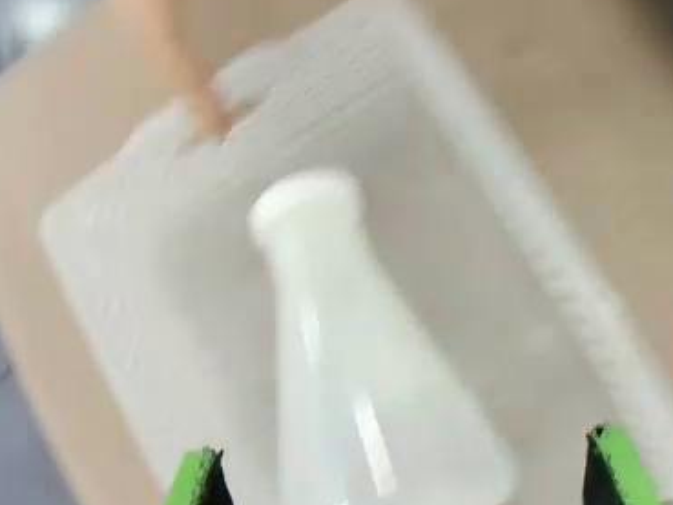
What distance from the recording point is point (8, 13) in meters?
1.54

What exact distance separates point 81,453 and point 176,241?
148mm

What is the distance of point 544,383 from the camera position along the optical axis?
0.32 metres

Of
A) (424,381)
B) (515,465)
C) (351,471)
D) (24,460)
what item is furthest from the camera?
(24,460)

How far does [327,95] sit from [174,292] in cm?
13.9

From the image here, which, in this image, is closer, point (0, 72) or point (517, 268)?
point (517, 268)

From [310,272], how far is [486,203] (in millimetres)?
102

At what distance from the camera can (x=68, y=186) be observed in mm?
399

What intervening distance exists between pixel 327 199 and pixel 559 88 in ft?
0.45

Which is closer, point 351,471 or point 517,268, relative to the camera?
point 351,471

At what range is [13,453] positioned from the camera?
1410mm

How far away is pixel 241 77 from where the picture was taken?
0.30 meters

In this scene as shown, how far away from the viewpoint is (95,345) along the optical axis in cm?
29.7

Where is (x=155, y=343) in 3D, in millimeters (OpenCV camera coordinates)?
(-98, 49, 348)

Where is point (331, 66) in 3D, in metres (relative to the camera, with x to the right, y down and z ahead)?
(-0.003, -0.092, 0.319)

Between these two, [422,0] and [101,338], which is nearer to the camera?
[101,338]

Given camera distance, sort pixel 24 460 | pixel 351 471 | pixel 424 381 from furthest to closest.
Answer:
pixel 24 460 → pixel 424 381 → pixel 351 471

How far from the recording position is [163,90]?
38.7cm

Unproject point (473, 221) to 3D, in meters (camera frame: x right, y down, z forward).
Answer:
(0.070, -0.016, 0.333)

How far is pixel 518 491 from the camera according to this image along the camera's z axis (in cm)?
31.7

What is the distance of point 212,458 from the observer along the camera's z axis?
131mm

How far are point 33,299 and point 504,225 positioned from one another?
11.61 inches

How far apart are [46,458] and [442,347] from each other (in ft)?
4.41
